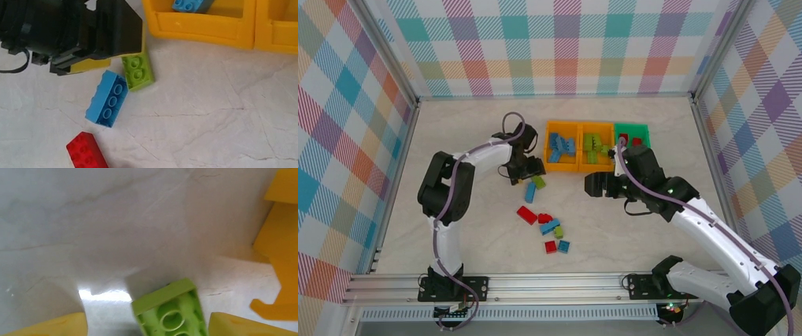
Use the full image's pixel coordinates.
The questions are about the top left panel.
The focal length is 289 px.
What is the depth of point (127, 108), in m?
0.357
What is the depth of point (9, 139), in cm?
45.2
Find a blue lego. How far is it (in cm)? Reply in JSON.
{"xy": [107, 97], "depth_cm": 33.5}
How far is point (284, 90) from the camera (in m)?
0.274
